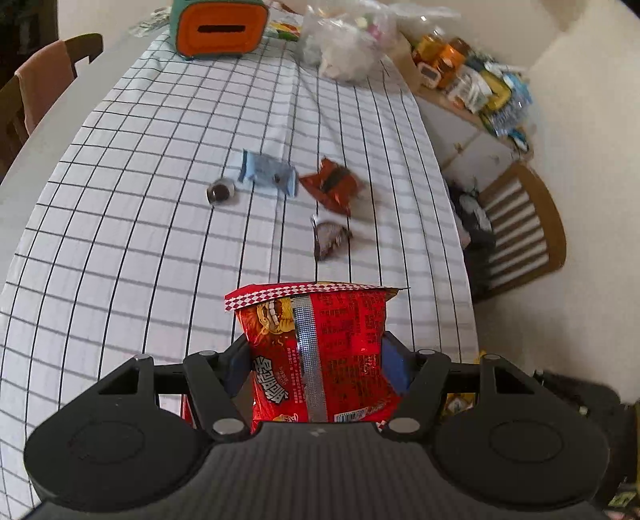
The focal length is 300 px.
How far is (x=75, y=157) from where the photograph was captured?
0.305 metres

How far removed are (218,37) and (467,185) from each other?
1.001 meters

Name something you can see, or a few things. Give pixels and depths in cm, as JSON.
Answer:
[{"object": "small dark wrapper", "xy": [330, 238], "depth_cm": 36.7}, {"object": "wooden chair", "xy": [524, 224], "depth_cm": 90.9}, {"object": "pale blue packet", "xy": [268, 174], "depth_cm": 38.9}, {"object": "round dark sweet", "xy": [219, 191], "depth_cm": 36.1}, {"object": "brown-red foil bag", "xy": [332, 186], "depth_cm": 38.0}, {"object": "red snack bag", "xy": [316, 344], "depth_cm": 13.2}]

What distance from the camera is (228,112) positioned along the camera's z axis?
0.438 meters

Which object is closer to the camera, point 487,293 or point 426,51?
point 426,51

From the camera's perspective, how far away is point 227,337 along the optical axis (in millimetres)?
301

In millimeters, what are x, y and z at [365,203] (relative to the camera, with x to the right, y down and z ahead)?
(75, -98, 454)

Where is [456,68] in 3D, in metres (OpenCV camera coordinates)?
(0.428, -0.607, 0.693)

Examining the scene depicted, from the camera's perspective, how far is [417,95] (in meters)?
0.701

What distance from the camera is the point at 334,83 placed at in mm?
594

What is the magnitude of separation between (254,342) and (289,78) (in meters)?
0.591

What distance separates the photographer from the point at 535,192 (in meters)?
0.852

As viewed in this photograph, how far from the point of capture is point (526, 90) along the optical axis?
81.6cm

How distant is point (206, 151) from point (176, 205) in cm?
10.5

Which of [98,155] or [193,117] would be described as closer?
[98,155]

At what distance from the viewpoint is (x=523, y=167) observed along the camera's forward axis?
87.6cm

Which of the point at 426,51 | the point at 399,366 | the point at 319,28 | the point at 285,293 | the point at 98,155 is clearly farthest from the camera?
the point at 426,51

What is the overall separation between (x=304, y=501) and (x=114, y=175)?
422mm
